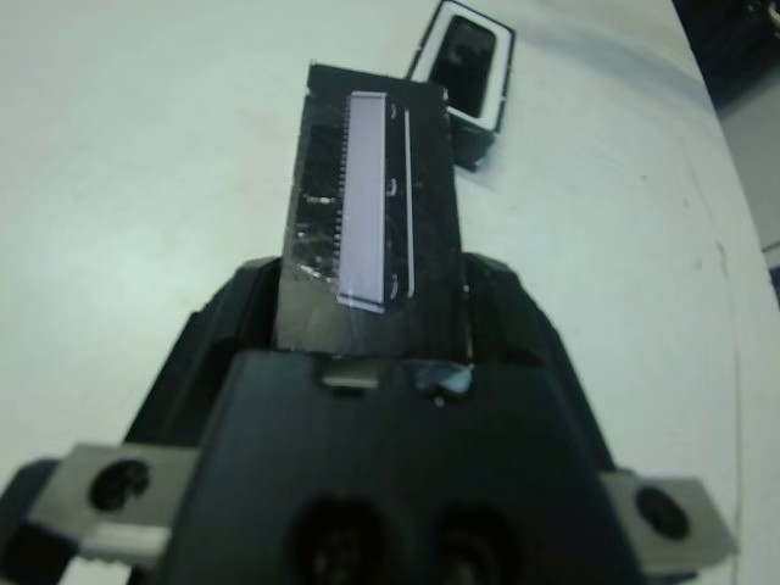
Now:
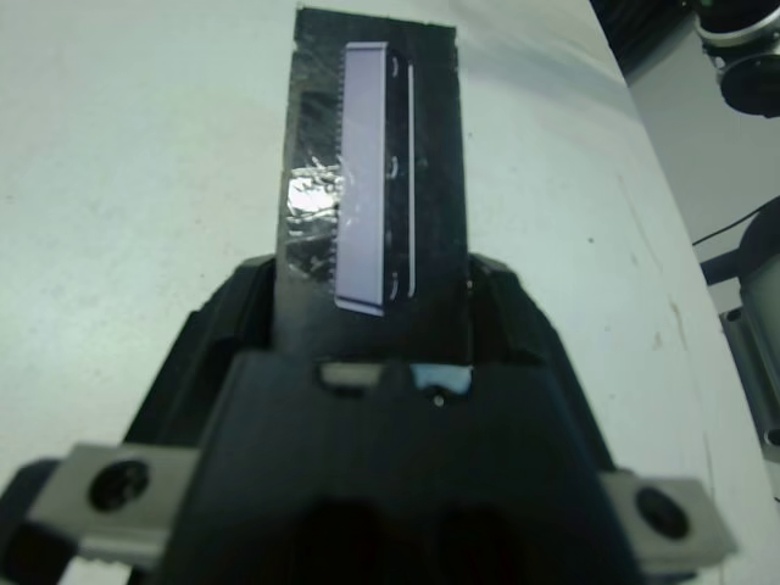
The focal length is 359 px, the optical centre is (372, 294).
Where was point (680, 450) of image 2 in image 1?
[708, 354]
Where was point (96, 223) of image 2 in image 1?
[258, 89]
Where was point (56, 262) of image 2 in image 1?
[232, 104]
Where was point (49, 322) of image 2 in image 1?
[226, 135]
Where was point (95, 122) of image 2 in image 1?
[261, 31]
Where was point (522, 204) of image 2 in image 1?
[581, 139]
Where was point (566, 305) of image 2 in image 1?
[610, 218]
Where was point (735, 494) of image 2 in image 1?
[765, 411]
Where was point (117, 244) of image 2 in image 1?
[269, 103]
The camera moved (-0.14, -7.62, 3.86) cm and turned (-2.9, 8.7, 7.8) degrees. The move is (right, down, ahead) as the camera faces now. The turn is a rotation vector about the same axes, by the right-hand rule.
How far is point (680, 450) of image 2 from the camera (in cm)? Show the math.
Same point in image 1: (708, 354)
Lens distortion: small
Corrected for the turn = (708, 354) rotated by (2.9, -8.7, -7.8) degrees = (620, 293)
Disparity in y = 293 - 450 = -157 px
Pixels from centre = 293 - 294 = -1 px
Depth = (focal length * move down - pixels from centre * move ahead) / disparity = (359 * (-7.62) - (-1) * 3.86) / (-157) = (-2735.58 - (-3.86)) / (-157) = -2731.72 / (-157) = 17.4 cm
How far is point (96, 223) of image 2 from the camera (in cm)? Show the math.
Same point in image 1: (258, 89)
Lens distortion: small
Corrected for the turn = (258, 89) rotated by (2.9, -8.7, -7.8) degrees = (158, 72)
Disparity in y = 72 - 223 = -151 px
Pixels from centre = 72 - 294 = -222 px
Depth = (focal length * move down - pixels from centre * move ahead) / disparity = (359 * (-7.62) - (-222) * 3.86) / (-151) = (-2735.58 - (-856.92)) / (-151) = -1878.66 / (-151) = 12.4 cm
